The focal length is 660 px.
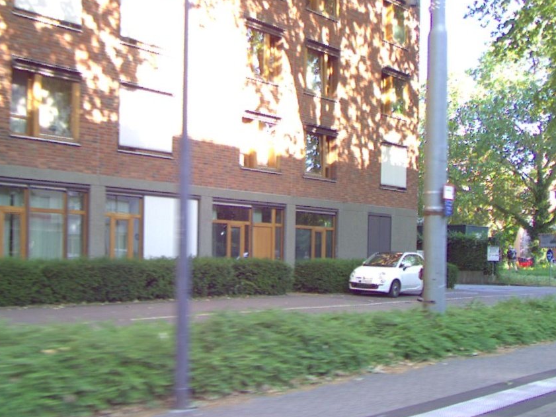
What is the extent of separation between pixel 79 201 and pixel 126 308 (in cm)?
482

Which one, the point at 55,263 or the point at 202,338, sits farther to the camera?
the point at 55,263

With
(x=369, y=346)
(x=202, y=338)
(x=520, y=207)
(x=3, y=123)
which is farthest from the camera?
(x=520, y=207)

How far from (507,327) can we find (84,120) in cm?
1256

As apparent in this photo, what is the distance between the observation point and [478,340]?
28.7 ft

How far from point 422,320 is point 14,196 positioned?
12.0 meters

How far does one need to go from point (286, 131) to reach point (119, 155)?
24.3 feet

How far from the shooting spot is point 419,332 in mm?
7842

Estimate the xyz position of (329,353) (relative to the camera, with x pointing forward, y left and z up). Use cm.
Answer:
(666, -51, -141)

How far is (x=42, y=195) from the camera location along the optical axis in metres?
17.3

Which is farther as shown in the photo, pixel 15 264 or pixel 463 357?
pixel 15 264

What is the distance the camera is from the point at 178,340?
19.5 feet

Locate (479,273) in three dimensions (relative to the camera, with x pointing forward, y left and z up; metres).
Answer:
(36.33, -10.54, -3.38)

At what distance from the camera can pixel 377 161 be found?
2814 centimetres

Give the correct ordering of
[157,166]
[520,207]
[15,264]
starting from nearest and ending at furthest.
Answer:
1. [15,264]
2. [157,166]
3. [520,207]

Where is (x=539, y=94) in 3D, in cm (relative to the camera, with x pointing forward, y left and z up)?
(2777, -1016, 426)

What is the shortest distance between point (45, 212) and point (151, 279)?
341 centimetres

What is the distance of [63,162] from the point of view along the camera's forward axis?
56.6 ft

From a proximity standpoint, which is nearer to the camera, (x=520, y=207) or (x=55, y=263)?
(x=55, y=263)

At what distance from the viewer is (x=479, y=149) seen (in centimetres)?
6339

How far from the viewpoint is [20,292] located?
556 inches

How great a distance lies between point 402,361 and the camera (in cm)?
744

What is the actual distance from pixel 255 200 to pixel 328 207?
4.11 meters
